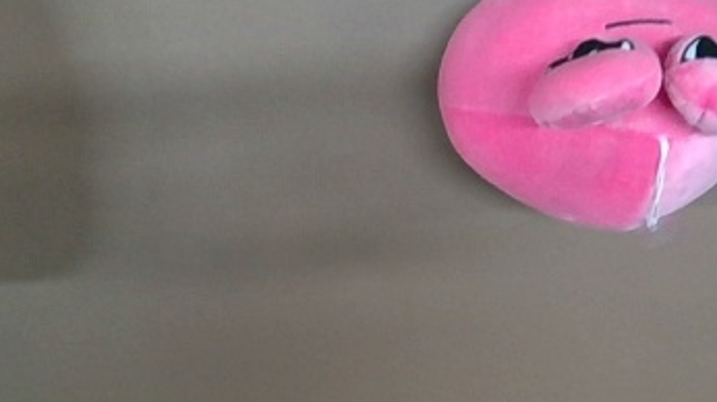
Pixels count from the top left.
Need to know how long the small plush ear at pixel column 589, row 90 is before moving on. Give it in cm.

The actual length of the small plush ear at pixel column 589, row 90 is close to 6.0 cm.

